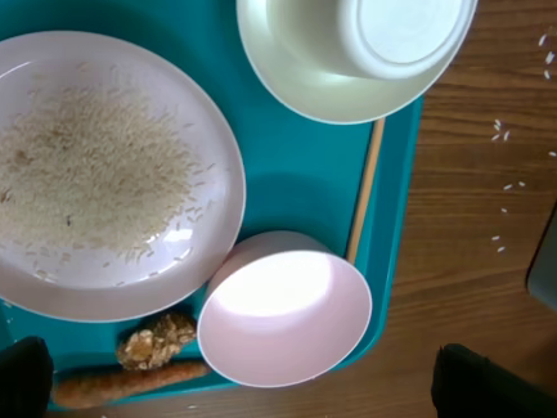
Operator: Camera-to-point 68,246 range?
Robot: 26.5 centimetres
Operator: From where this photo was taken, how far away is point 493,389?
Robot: 7.7 centimetres
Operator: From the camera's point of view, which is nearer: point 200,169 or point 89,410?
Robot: point 200,169
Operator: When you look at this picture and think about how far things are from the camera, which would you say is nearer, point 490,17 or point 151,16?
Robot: point 151,16
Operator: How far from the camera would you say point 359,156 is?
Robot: 29.0 centimetres
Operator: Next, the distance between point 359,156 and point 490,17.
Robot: 11.5 centimetres
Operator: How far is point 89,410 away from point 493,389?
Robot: 36.6 centimetres
